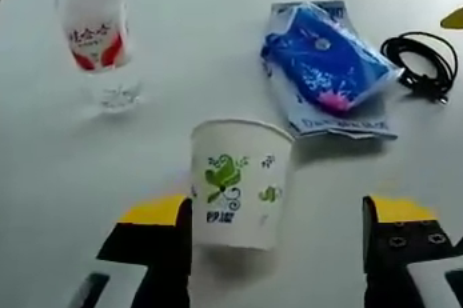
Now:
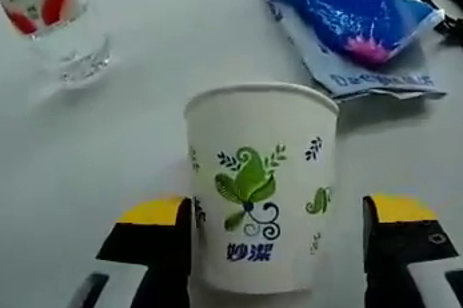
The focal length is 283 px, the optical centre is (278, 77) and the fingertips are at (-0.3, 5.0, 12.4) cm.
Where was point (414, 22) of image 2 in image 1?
[374, 79]
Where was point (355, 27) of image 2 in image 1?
[327, 83]
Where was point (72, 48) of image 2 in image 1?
[118, 85]
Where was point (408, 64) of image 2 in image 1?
[370, 113]
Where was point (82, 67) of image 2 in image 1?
[119, 98]
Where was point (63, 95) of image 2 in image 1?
[103, 118]
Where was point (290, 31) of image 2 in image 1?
[276, 85]
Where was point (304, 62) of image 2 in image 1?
[283, 108]
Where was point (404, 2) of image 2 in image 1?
[369, 64]
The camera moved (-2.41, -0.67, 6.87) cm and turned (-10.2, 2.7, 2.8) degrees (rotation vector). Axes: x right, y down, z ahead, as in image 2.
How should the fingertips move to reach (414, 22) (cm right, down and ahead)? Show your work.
Same point in image 1: (374, 79)
Lens distortion: too large to triangulate
Estimated depth ≈ 19.1 cm
Right of the camera ≈ 10.2 cm
Down from the camera ≈ -4.1 cm
Offset = (right, down, depth) - fingertips = (10.2, -4.1, 19.1) - (-0.3, 5.0, 12.4) = (10.5, -9.1, 6.7) cm
If I closed now, would that point be between the fingertips? no
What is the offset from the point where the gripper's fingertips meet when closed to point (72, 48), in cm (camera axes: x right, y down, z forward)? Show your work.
Same point in image 1: (118, 85)
Lens distortion: too large to triangulate
Estimated depth ≈ 13.5 cm
Right of the camera ≈ -12.2 cm
Down from the camera ≈ -1.7 cm
Offset = (right, down, depth) - fingertips = (-12.2, -1.7, 13.5) - (-0.3, 5.0, 12.4) = (-11.9, -6.7, 1.1) cm
If I closed now, would that point be between the fingertips? no
